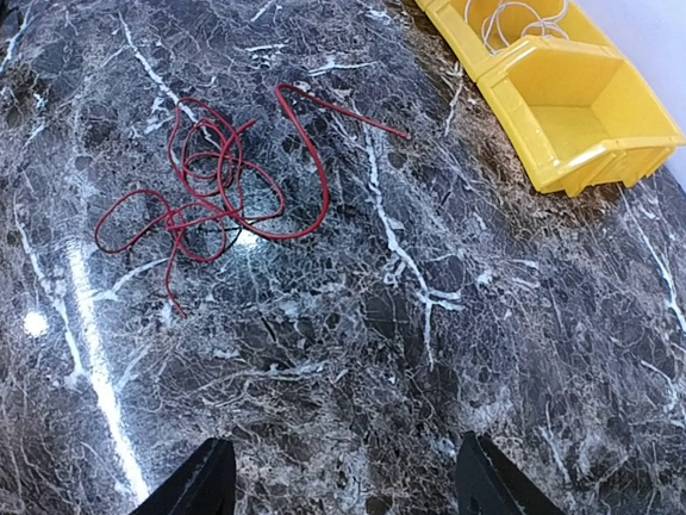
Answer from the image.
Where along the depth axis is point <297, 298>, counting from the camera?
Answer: Approx. 25.7 centimeters.
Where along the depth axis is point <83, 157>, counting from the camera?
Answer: Approx. 28.4 centimeters.
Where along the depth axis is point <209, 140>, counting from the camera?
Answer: Approx. 30.3 centimeters.
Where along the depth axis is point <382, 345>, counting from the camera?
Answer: Approx. 25.1 centimeters.
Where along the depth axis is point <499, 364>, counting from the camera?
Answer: Approx. 25.3 centimeters.
